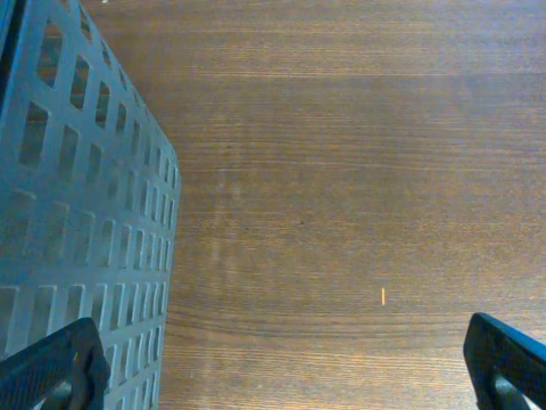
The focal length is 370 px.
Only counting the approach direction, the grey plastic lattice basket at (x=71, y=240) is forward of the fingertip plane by eight centimetres.
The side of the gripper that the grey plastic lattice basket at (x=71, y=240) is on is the left.
